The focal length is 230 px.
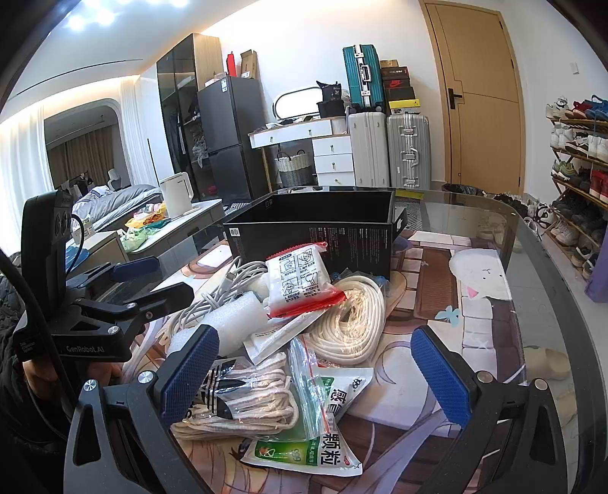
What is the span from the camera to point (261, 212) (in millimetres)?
301

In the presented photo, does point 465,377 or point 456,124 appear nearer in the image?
point 465,377

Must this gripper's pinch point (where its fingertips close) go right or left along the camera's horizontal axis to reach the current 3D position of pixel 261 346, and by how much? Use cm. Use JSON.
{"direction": "left", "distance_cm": 4.0}

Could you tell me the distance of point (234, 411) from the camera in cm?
11.0

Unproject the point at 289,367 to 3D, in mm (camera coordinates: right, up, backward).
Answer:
(-18, -71, -148)

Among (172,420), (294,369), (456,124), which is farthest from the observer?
(456,124)

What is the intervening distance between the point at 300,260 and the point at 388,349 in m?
0.100

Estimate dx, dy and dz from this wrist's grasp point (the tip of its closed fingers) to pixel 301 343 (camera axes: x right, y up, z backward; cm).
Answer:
(-1.1, -2.2, -3.3)

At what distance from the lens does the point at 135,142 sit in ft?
7.749

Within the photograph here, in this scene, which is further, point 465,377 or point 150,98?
point 150,98

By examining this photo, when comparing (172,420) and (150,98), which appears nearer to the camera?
(172,420)

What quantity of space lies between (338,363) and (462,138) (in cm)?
246.3

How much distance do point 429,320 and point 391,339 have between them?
42 millimetres

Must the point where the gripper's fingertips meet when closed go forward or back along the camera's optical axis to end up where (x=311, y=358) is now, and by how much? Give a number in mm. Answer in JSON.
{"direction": "forward", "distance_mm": 23}

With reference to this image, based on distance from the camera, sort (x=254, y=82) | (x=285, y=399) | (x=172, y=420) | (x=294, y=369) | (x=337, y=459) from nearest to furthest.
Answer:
(x=172, y=420) < (x=337, y=459) < (x=285, y=399) < (x=294, y=369) < (x=254, y=82)

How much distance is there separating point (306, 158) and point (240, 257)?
208.3 centimetres

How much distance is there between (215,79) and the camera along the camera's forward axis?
1.723 metres

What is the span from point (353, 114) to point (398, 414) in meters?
1.972

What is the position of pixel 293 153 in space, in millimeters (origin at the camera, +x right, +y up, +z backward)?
(-237, 1164, -2271)

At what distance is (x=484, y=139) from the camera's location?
1.601 m

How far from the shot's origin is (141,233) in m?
0.807

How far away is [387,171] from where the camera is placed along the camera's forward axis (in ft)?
5.775

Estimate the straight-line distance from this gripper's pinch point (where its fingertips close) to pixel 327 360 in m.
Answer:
0.041

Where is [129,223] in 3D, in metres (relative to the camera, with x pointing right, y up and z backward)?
(-1.105, 0.236, -1.046)

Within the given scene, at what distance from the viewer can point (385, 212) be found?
10.71 inches

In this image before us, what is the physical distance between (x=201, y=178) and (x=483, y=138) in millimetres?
3217

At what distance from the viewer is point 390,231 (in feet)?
0.609
